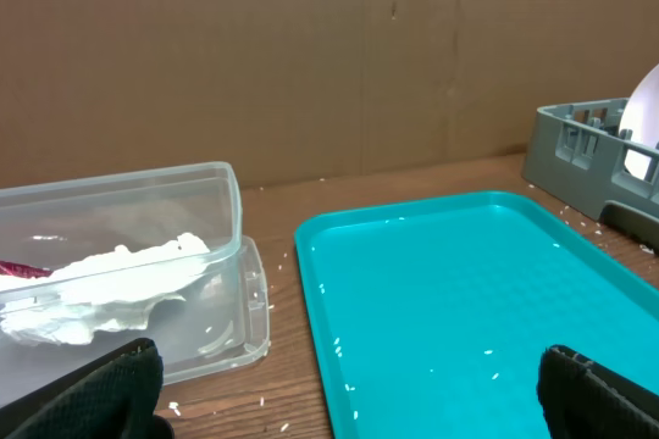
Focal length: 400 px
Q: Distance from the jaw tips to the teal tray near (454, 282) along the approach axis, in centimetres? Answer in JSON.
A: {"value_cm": 25.3}
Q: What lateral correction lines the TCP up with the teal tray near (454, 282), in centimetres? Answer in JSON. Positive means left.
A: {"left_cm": -10.1}
